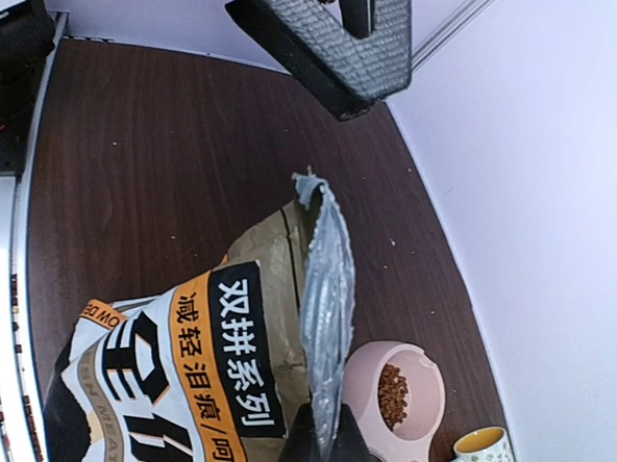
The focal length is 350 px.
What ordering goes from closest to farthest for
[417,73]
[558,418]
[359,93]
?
[359,93] → [558,418] → [417,73]

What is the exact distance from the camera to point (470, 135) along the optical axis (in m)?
0.667

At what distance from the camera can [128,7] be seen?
424mm

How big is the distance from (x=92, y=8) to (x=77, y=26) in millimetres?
43

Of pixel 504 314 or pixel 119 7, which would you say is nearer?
pixel 119 7

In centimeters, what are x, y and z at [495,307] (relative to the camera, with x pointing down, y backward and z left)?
(15.5, -63.1, -37.4)

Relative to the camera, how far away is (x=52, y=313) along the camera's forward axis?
10.80 inches

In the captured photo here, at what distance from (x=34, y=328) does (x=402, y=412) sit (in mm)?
460

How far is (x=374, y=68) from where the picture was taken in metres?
0.074

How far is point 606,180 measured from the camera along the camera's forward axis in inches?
17.89

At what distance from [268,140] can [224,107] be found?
8.6 centimetres

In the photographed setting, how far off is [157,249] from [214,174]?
13.3cm

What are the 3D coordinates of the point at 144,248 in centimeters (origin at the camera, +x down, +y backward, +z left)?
(1.9, -35.7, 17.9)

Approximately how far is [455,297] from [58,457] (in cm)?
64.9

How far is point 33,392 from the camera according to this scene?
0.762ft

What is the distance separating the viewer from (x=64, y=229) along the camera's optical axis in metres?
0.313

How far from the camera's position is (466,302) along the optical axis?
0.642 m

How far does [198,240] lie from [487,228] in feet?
1.788

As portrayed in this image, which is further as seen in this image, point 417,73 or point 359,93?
point 417,73

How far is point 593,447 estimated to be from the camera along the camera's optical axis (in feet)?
1.413

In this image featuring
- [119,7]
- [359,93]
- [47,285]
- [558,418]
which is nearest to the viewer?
[359,93]

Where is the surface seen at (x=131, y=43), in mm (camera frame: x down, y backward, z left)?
(-305, -472, 290)

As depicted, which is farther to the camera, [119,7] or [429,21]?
[429,21]
